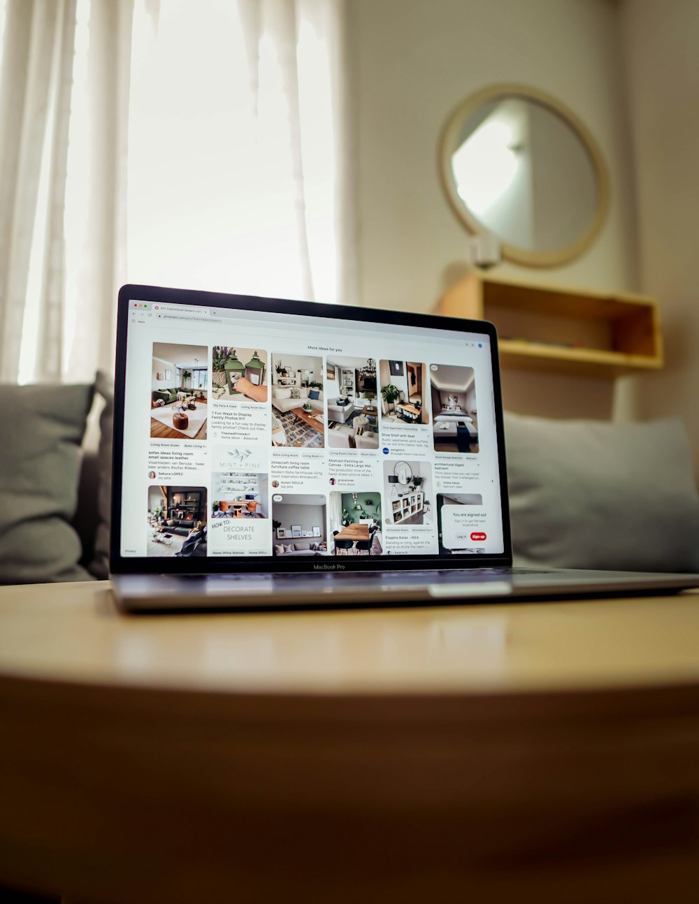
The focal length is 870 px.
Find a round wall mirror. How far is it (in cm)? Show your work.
Pixel: (524, 174)
Endpoints: (467, 98), (582, 249)
Size in pixels = sqrt((582 - 467)^2 + (249 - 98)^2) = 190 px
True size ≈ 42.4 cm
Distance = focal length * true size / size in pixels = 870 * 42.4 / 190 = 194.1 cm
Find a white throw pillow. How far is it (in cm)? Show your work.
Pixel: (602, 494)
Endpoints: (508, 472), (698, 517)
Size in pixels = sqrt((698 - 508)^2 + (517 - 472)^2) = 195 px
True size ≈ 29.8 cm
Distance = focal length * true size / size in pixels = 870 * 29.8 / 195 = 133.0 cm
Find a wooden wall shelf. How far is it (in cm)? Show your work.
Pixel: (563, 325)
Endpoints: (440, 302), (662, 347)
Size in pixels = sqrt((662 - 440)^2 + (347 - 302)^2) = 227 px
True size ≈ 48.3 cm
Distance = focal length * true size / size in pixels = 870 * 48.3 / 227 = 185.1 cm
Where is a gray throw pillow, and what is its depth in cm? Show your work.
Pixel: (105, 477)
Endpoints: (101, 577), (107, 374)
Size in pixels = sqrt((107 - 101)^2 + (577 - 374)^2) = 203 px
True size ≈ 28.8 cm
Distance = focal length * true size / size in pixels = 870 * 28.8 / 203 = 123.4 cm
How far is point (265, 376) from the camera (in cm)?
81.8
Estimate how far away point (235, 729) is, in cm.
45.9
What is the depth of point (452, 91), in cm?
189.4
